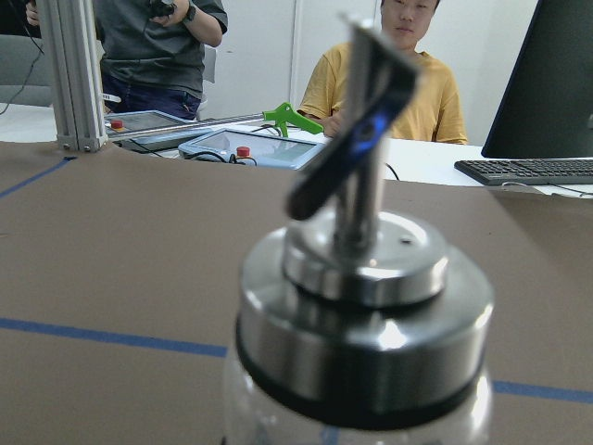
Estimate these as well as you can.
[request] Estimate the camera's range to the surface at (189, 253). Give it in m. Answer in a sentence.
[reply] The image puts the surface at (189, 253) at a depth of 0.41 metres.
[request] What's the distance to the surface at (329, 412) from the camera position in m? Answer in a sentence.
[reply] Looking through the camera, the surface at (329, 412) is about 0.15 metres away.
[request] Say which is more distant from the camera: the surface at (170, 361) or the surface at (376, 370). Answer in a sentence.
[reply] Between the surface at (376, 370) and the surface at (170, 361), the one that lies farther from the camera is the surface at (170, 361).
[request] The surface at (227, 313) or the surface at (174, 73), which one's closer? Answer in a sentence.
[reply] Between the surface at (174, 73) and the surface at (227, 313), the one more in the foreground is the surface at (227, 313).
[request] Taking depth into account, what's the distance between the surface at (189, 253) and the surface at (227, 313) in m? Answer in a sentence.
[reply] The 3D distance between the surface at (189, 253) and the surface at (227, 313) comes to 0.10 metres.
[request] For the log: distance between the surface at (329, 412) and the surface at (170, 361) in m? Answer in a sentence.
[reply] The surface at (329, 412) and the surface at (170, 361) sit about 0.17 metres from each other.
